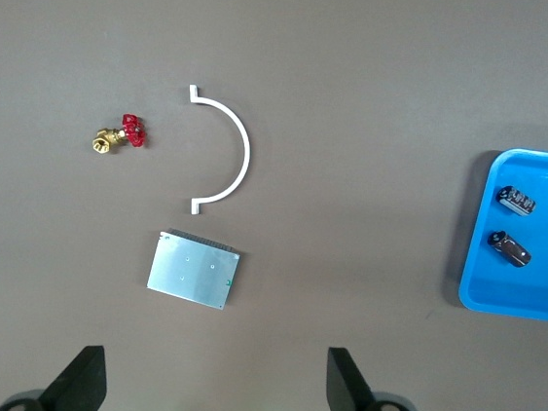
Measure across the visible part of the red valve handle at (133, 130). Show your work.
True size ≈ 5.0 cm
Endpoints: (128, 114), (139, 146)
Size in the image = √((139 - 128)² + (146 - 114)²) = 34 px
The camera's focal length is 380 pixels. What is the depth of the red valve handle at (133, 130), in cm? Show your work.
Depth = focal length · true size / size in the image = 380 · 5.0 / 34 = 55.9 cm
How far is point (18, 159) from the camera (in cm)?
61.8
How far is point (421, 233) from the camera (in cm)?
62.1
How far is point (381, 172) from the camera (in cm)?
60.4
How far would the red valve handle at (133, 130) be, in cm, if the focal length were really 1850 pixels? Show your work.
Depth = focal length · true size / size in the image = 1850 · 5.0 / 34 = 272.1 cm
